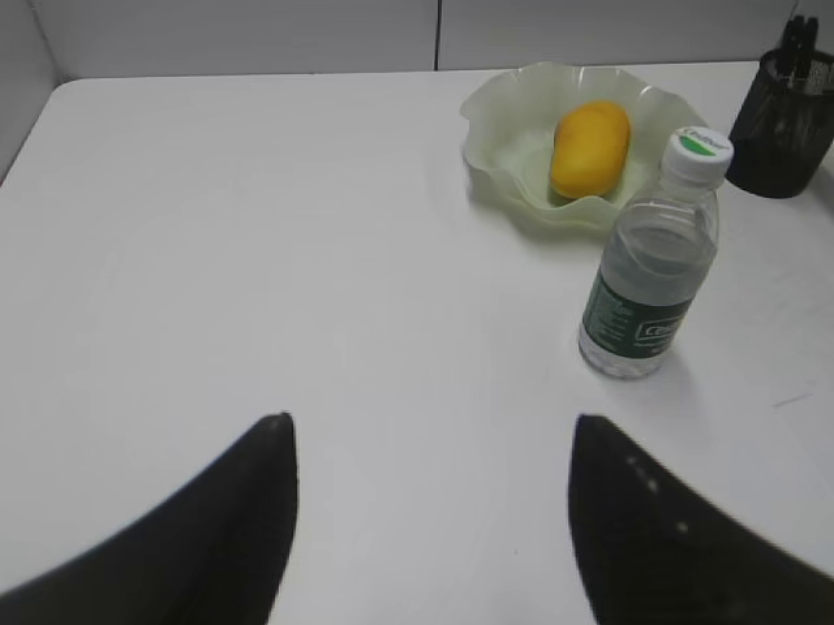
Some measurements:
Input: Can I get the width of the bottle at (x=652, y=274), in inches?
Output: For the bottle at (x=652, y=274), the width is 2.3 inches.
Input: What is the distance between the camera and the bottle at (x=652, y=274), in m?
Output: In camera coordinates, the bottle at (x=652, y=274) has a depth of 0.358 metres.
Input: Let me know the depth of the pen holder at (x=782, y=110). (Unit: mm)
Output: The range from the camera to the pen holder at (x=782, y=110) is 519 millimetres.
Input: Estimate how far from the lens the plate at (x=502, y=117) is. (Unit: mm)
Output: From the lens, the plate at (x=502, y=117) is about 591 millimetres away.
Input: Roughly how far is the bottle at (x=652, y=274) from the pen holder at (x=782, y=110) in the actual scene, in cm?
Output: The vector from the bottle at (x=652, y=274) to the pen holder at (x=782, y=110) has a length of 26.5 centimetres.
